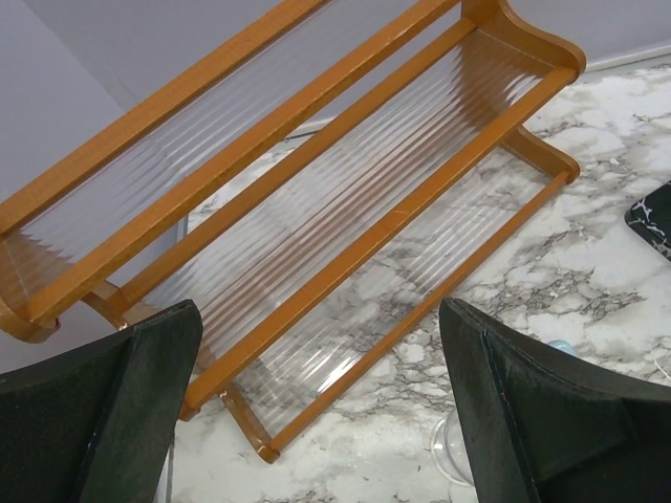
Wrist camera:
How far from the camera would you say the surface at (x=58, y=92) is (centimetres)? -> about 47.1 centimetres
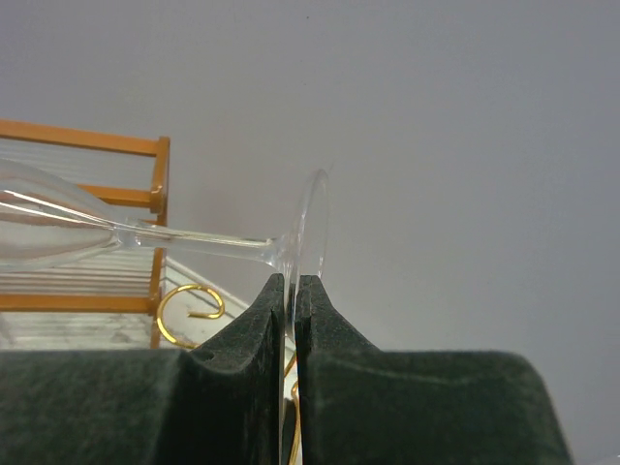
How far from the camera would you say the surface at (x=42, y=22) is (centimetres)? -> about 49.7 centimetres
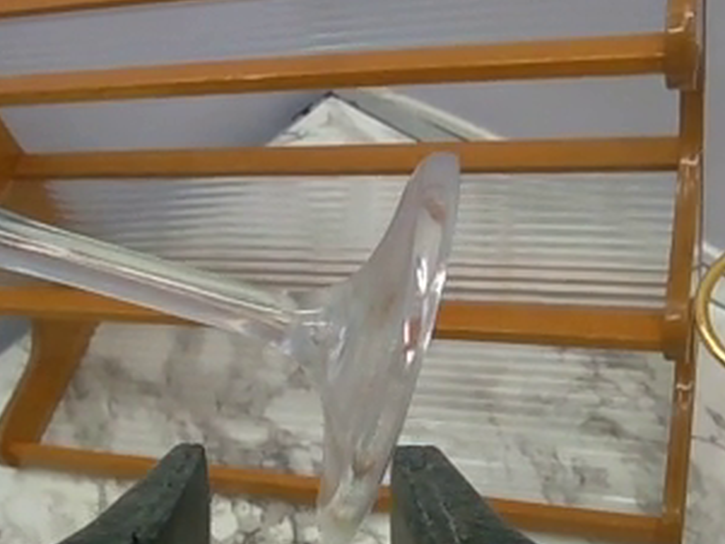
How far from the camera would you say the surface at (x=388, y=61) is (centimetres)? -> about 43.2 centimetres
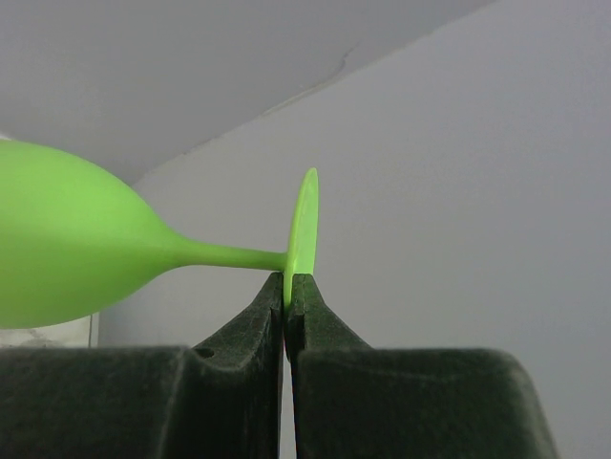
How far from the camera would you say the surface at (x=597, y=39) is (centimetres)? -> about 33.7 centimetres
